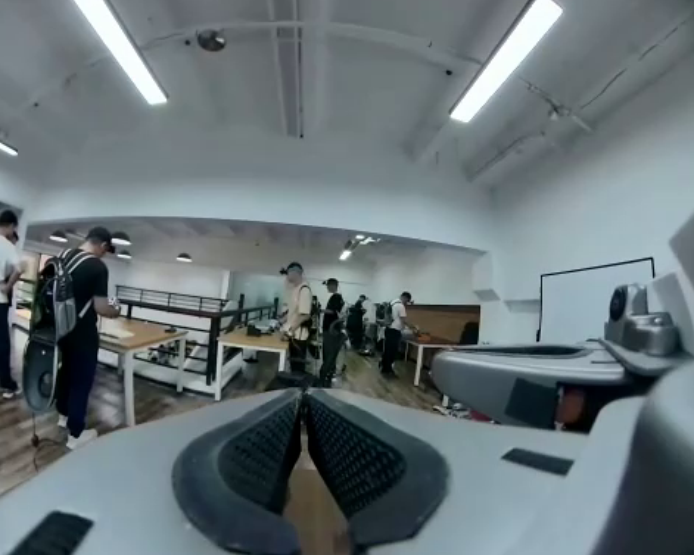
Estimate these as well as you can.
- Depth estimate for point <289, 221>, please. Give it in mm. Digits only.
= 2481
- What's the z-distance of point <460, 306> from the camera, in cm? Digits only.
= 379
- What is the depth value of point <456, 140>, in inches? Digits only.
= 101
